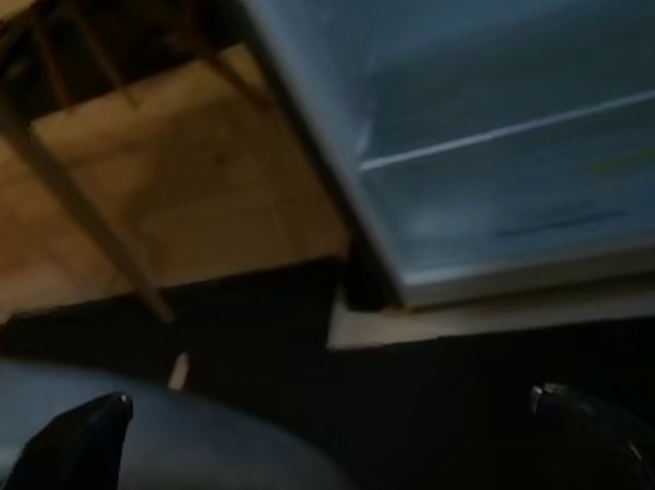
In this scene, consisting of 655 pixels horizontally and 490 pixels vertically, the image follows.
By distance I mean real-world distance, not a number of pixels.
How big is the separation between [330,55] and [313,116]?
8.6 cm

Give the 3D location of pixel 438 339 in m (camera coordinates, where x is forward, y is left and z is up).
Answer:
(0.995, -0.158, -0.138)

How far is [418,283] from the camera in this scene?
3.316 feet

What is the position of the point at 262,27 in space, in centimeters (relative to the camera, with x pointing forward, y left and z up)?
(74.5, 7.1, 23.1)

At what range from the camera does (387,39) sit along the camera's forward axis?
2.786ft

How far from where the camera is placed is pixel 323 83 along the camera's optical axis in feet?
2.729

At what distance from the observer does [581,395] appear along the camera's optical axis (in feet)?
0.311

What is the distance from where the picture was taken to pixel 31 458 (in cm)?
8.1

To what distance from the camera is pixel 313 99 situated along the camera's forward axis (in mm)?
814

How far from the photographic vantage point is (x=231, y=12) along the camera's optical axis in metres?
0.737

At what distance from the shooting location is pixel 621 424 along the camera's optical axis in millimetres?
88

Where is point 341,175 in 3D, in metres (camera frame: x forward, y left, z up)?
(0.883, -0.017, 0.087)

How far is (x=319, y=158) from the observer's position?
87.0cm
